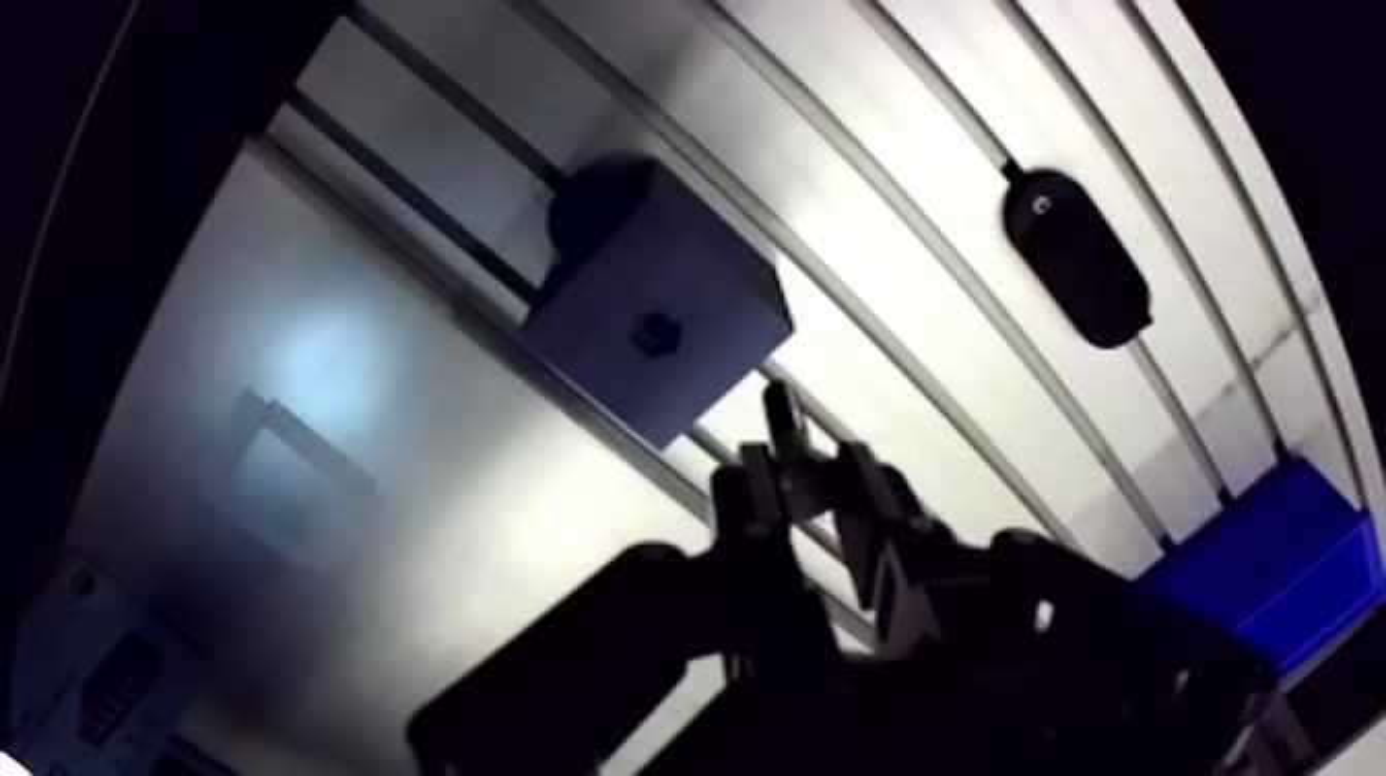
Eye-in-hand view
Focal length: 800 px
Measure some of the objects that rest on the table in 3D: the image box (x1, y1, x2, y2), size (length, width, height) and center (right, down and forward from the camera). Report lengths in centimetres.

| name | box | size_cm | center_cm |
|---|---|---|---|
| dark gray box | [524, 159, 792, 448] | [9.2, 7.9, 6.8] | [-1.9, -4.4, 31.9] |
| black oval object | [1002, 169, 1151, 349] | [9.9, 4.4, 2.1] | [18.4, -6.1, 34.1] |

